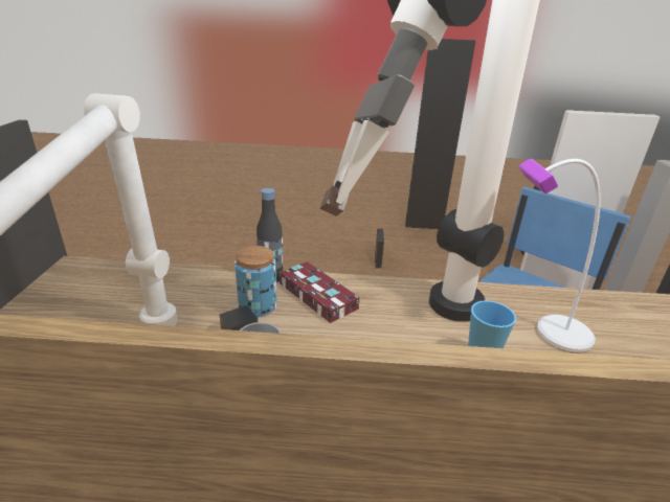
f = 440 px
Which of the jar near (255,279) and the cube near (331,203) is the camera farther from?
The jar.
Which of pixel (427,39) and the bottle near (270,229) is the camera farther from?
The bottle near (270,229).
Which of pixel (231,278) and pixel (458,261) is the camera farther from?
Pixel (231,278).
